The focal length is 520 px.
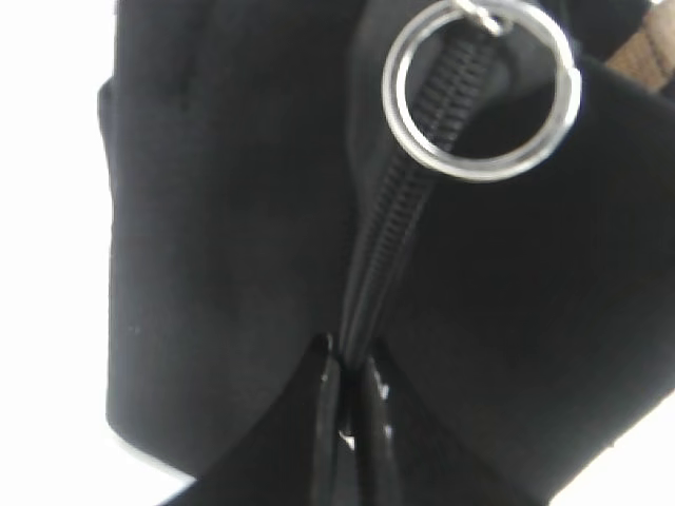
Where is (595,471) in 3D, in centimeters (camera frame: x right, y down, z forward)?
(9.3, 8.5, 19.0)

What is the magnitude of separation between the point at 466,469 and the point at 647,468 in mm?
170

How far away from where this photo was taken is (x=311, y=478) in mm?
67

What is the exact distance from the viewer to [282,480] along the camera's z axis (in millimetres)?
66

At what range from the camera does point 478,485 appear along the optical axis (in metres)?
0.07

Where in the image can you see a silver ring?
(481, 97)

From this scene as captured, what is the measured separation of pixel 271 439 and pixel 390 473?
0.02 meters

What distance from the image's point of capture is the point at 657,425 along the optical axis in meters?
0.21

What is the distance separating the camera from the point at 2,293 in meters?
0.19

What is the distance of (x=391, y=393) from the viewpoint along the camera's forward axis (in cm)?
9.0

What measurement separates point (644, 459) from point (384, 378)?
0.523ft

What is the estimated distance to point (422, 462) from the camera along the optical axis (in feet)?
0.23

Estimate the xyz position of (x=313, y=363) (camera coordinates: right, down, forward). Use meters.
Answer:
(-0.005, 0.024, 0.101)

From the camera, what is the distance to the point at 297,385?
94 mm
